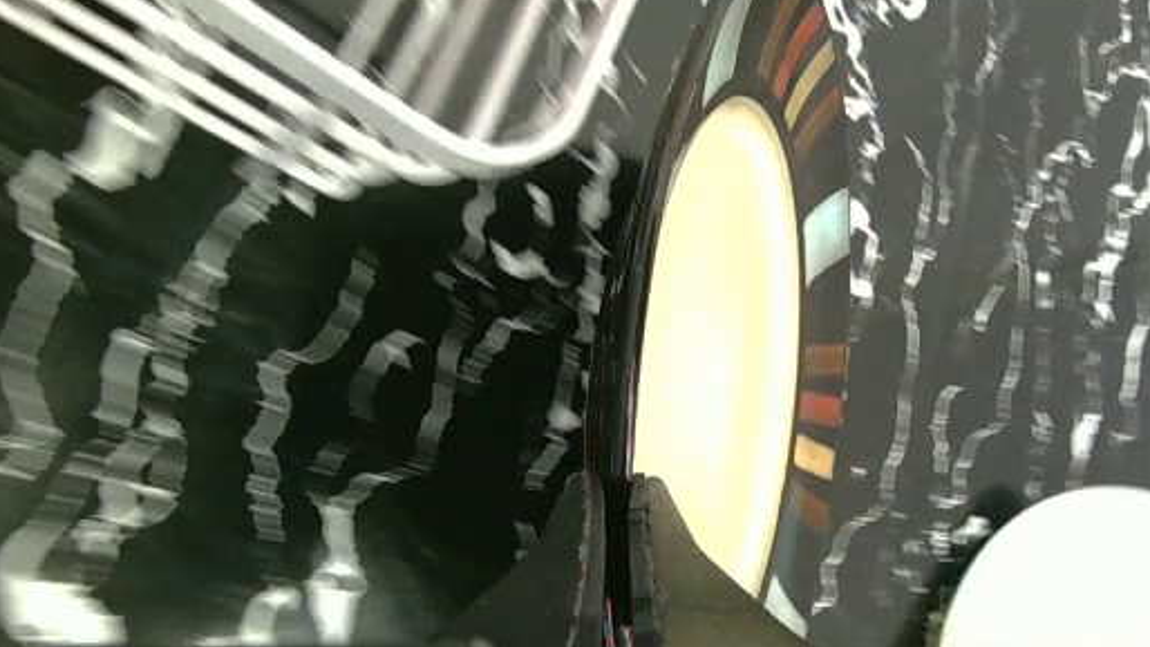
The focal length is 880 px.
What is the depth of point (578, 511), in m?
0.122
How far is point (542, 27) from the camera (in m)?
0.277
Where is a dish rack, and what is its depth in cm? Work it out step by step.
Position in the image: (350, 108)
Edge pixels: (5, 21), (629, 21)
Span in pixels = 629 - 5 = 624 px
Actual span ≈ 17.6 cm
Depth = focal length * actual span / span in pixels = 880 * 17.6 / 624 = 24.8 cm
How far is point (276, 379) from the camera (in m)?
0.228
